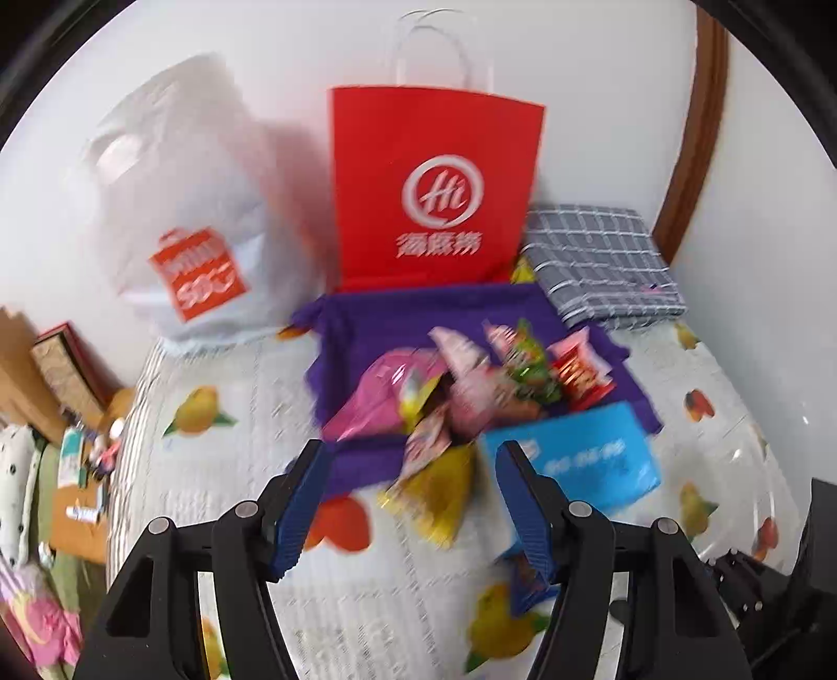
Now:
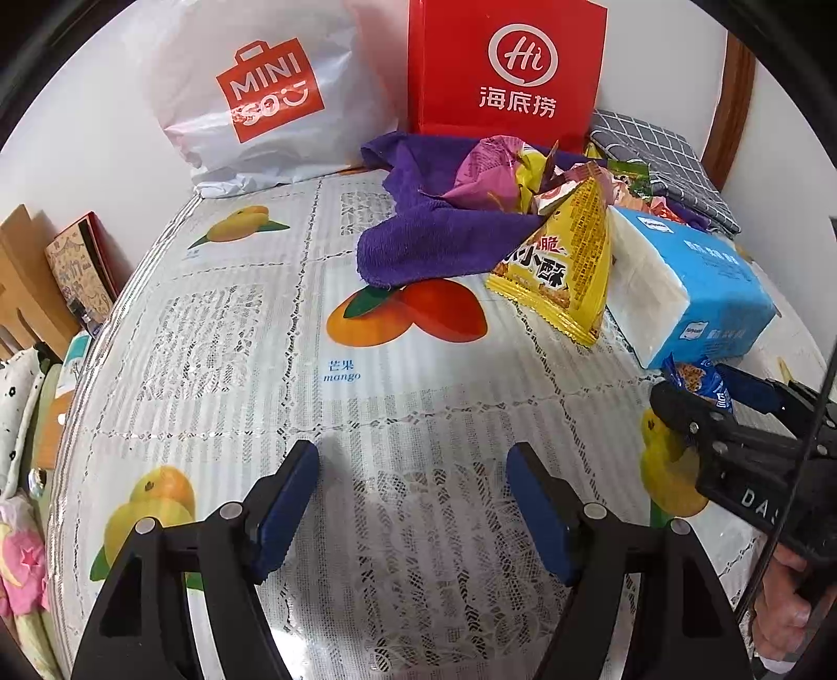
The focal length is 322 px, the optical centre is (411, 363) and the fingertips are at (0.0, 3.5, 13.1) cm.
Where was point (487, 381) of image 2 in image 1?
[365, 579]
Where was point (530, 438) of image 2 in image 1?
[388, 617]
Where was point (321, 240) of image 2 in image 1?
[261, 445]
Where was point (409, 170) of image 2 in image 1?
[326, 365]
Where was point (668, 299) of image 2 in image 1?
[506, 526]
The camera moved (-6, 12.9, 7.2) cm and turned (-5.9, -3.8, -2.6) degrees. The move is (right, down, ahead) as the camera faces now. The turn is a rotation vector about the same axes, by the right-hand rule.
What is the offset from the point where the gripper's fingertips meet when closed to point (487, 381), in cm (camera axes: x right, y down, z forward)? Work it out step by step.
In image 1: (365, 579)
Lens distortion: too large to triangulate
Estimated depth ≈ 14.2 cm
Right of the camera = (x - centre x) · depth / focal length = (487 - 411) · 14.2 / 322 = 3.4 cm
Down from the camera = (y - centre y) · depth / focal length = (381 - 363) · 14.2 / 322 = 0.8 cm
Offset = (right, down, depth) - fingertips = (3.4, 0.8, 14.2) - (0.0, 3.5, 13.1) = (3.4, -2.7, 1.1) cm
Would the fingertips close on that exact spot? no
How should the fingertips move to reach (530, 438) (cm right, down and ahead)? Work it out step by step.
In image 1: (388, 617)
Lens distortion: too large to triangulate
Estimated depth ≈ 12.5 cm
Right of the camera ≈ 5.0 cm
Down from the camera ≈ 3.1 cm
Offset = (right, down, depth) - fingertips = (5.0, 3.1, 12.5) - (0.0, 3.5, 13.1) = (5.0, -0.4, -0.6) cm
Would the fingertips close on that exact spot? maybe
